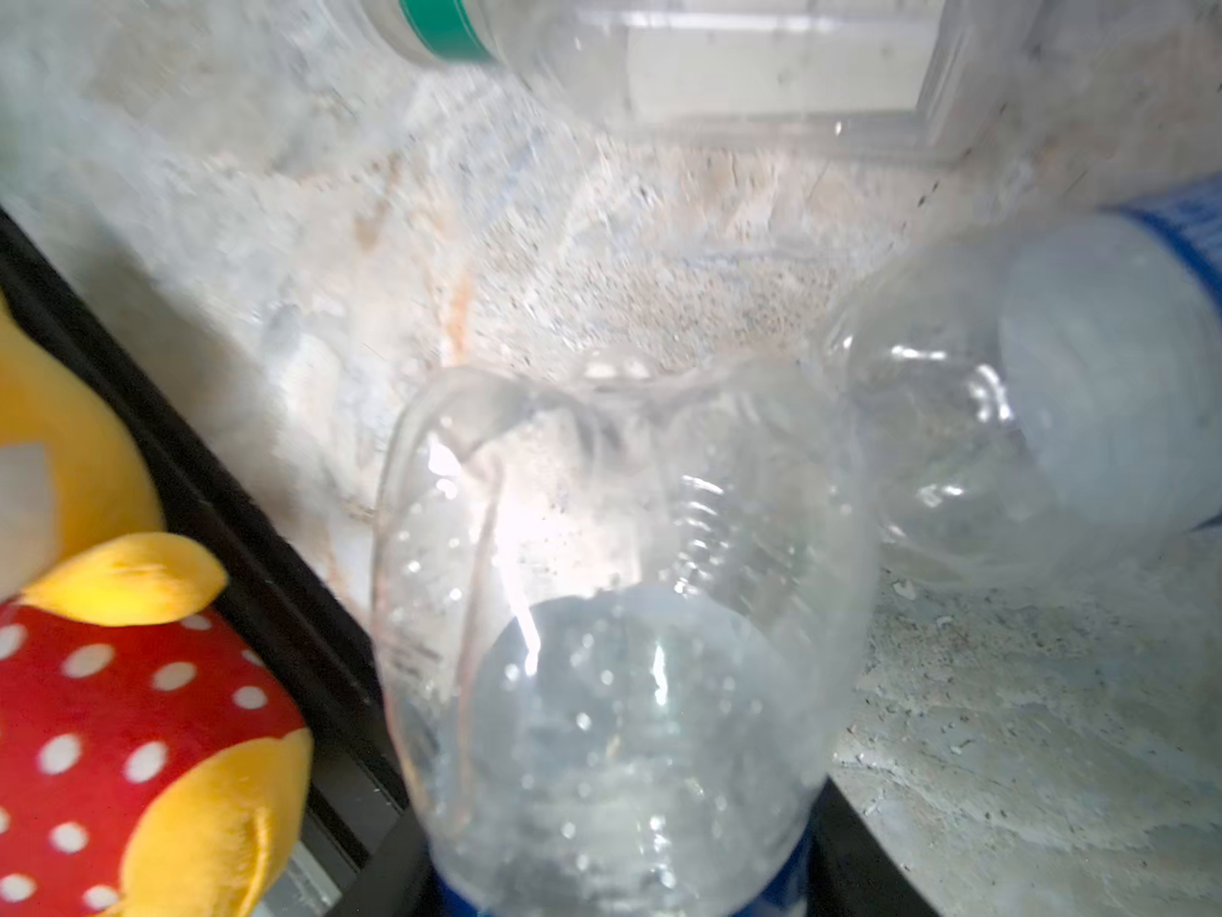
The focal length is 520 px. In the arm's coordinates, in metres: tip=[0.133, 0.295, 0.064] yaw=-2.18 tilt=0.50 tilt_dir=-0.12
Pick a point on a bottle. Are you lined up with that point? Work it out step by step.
Bottle: pixel (1081, 374)
Going straight down, the gripper lands at: (669, 629)
Offset right in the image ≈ 0.071 m
Offset up in the image ≈ 0.061 m
Image right, in the arm's axes = (cos(yaw), sin(yaw)) = (cos(-2.18), sin(-2.18)) = (-0.572, -0.820)
Image up, in the arm's axes = (-sin(yaw), cos(yaw)) = (0.820, -0.572)
Move = offset right × image right + offset up × image up = 0.071 × (-0.572, -0.820) + 0.061 × (0.820, -0.572) = (0.009, -0.093) m
New position = tip + move = (0.133, 0.295) + (0.009, -0.093) = (0.142, 0.202) m
Distance to move = √(0.009² + (-0.093)²) = 0.093 m
Lined up (within 0.02 m)? 0.093 ≥ 0.02, so no
